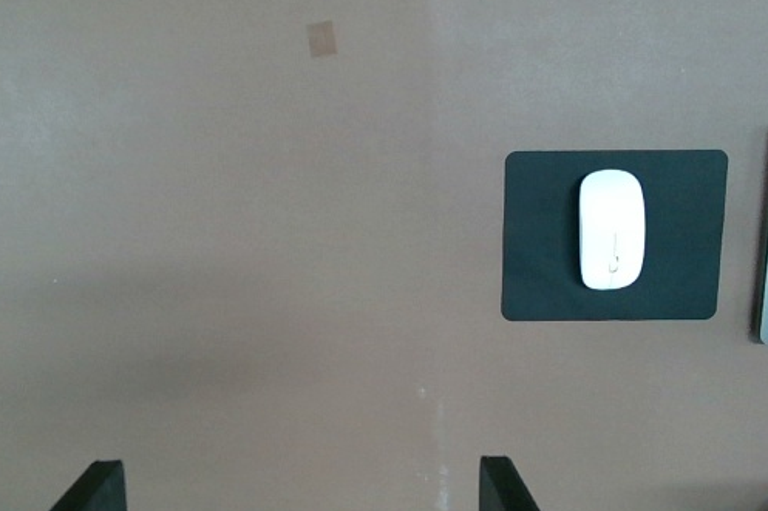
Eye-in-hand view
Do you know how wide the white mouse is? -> Approximately 2.3 in.
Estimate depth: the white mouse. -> Approximately 21.4 in.
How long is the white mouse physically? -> Approximately 4.3 in.
